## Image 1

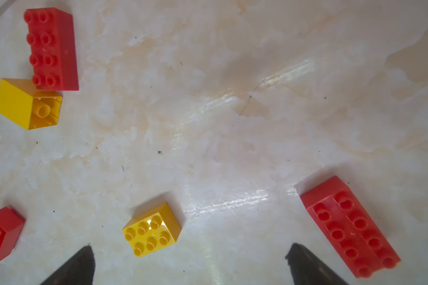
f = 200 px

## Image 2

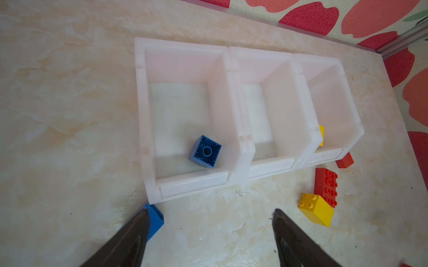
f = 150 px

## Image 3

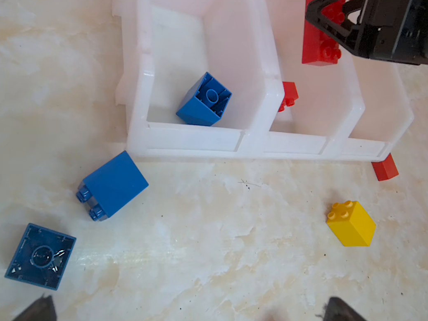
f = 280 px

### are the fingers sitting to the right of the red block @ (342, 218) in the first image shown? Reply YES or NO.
NO

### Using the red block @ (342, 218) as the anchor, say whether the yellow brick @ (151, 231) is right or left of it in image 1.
left

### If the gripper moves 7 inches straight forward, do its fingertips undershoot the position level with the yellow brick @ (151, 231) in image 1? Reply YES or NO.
NO

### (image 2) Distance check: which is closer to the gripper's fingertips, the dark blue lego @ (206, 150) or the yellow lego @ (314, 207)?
dark blue lego

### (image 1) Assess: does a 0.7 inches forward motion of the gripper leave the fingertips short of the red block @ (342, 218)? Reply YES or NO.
YES

